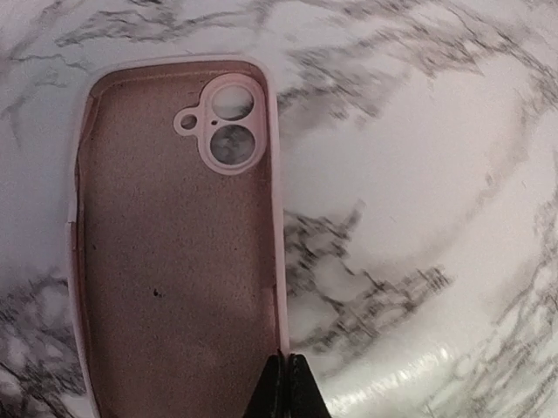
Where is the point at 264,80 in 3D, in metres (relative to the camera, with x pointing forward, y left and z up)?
(0.109, 0.008, 0.054)

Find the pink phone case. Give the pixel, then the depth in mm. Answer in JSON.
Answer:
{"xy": [174, 261], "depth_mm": 98}

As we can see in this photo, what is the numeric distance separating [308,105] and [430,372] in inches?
5.19

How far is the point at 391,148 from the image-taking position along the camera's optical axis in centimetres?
11.8

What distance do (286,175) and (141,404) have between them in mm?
109

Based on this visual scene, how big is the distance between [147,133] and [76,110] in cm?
3.9

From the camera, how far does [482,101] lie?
0.430 feet

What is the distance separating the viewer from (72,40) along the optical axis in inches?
3.89

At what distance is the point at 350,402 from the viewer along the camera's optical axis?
10.6 cm

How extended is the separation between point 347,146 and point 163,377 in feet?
0.380

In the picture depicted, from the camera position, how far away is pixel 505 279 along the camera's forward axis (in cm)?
12.4

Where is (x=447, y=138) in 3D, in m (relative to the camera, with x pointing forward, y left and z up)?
(0.124, -0.079, 0.037)

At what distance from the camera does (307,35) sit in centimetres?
11.7

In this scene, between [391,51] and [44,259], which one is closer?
[44,259]

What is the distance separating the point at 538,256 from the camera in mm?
130

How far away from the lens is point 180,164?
10.1 cm
